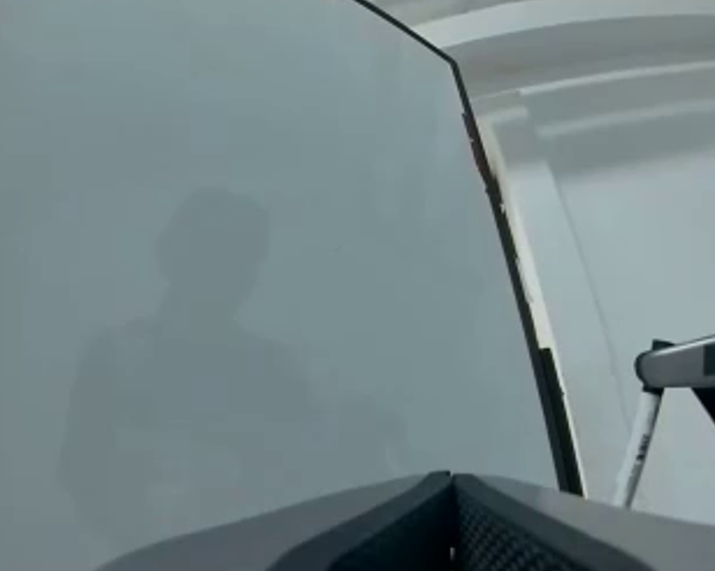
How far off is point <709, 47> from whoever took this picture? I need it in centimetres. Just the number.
65.0
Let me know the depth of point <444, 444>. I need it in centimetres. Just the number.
27.9
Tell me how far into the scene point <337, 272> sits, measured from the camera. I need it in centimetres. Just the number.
29.3
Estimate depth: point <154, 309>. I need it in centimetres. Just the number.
21.0
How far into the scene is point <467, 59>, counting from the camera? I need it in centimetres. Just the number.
90.0
